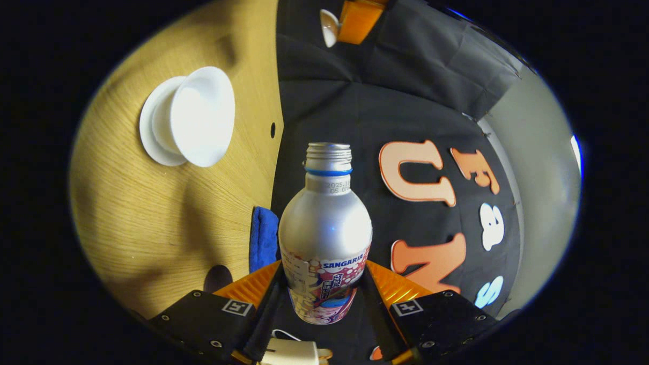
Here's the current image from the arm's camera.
Given 200 mm, is the point at (x=348, y=267) nearer the camera than that?
Answer:
Yes.
Of the point at (x=380, y=199) and the point at (x=339, y=95), is the latter farther from the camera?
Answer:
Yes.
Does the camera see the point at (x=421, y=261) from a shorter distance than the point at (x=394, y=303)?
Answer:
No.
Range to the point at (x=426, y=250)? Answer in millimetres.
Answer:
362 mm.
what is distance between the point at (x=348, y=267) and the point at (x=380, y=199)
Answer in millimetres.
Answer:
391 mm.
How much distance separates the camera from the point at (x=392, y=198)? Answer in millimetres.
Answer:
446 mm.
